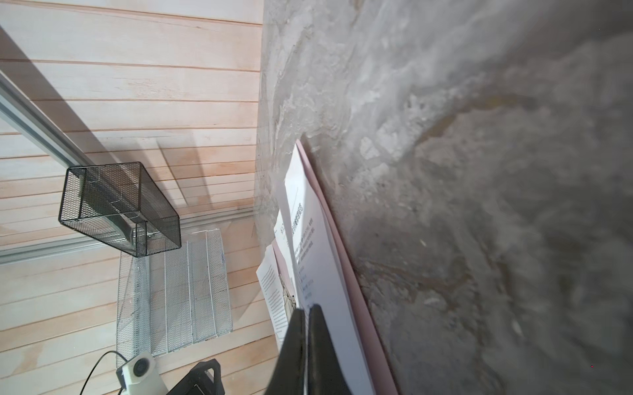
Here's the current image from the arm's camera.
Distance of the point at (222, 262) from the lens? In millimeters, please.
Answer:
784
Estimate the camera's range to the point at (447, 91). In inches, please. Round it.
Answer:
3
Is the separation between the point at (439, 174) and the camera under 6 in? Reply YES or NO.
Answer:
YES.
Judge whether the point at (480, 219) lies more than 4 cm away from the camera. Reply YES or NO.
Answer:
YES.
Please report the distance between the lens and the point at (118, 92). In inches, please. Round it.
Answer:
15
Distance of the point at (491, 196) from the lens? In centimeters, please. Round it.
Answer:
7
